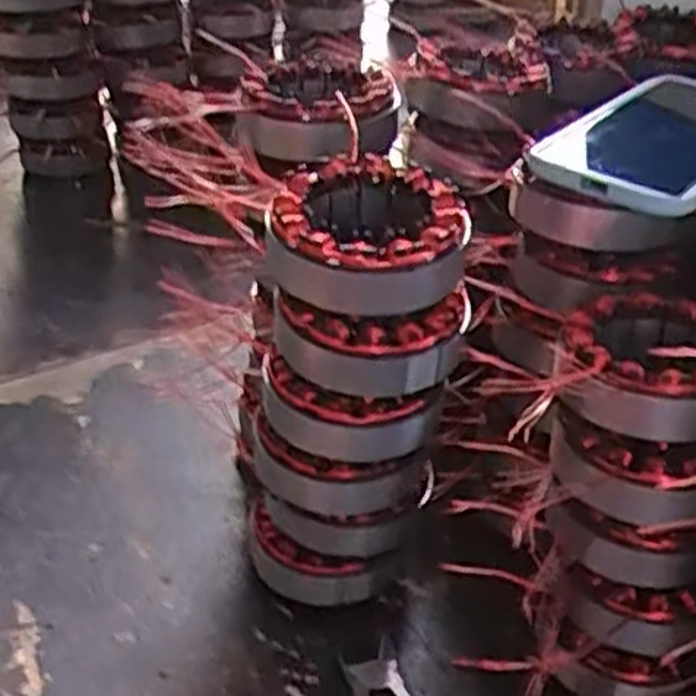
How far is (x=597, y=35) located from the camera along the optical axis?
658 millimetres

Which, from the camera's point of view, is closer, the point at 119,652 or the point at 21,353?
the point at 119,652

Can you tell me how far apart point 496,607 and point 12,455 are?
319mm

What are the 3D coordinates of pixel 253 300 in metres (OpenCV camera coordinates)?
(-0.057, -0.029, 0.594)

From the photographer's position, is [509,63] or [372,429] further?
[509,63]

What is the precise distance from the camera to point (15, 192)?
41.40 inches

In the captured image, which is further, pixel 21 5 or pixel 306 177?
pixel 21 5

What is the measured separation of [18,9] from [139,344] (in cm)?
43.4

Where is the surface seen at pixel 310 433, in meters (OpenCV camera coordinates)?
(-0.017, 0.040, 0.450)

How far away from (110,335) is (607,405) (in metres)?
0.454

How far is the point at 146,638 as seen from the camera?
51.0cm

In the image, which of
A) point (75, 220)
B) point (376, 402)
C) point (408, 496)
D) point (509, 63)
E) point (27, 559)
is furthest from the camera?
point (75, 220)

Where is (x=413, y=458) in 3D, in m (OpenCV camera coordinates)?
(0.031, 0.053, 0.460)

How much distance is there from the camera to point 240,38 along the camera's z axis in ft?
3.391

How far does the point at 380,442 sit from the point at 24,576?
0.234 metres

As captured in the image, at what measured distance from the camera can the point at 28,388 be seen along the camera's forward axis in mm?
685

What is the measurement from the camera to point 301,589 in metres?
0.519

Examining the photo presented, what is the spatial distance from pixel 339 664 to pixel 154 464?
211 mm

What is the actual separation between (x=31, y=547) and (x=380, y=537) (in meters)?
0.210

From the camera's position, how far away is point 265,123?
510 millimetres

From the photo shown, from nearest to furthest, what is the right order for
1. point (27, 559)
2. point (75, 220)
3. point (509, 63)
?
point (27, 559), point (509, 63), point (75, 220)

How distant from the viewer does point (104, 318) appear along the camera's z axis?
2.628ft

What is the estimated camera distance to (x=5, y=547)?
1.839 ft
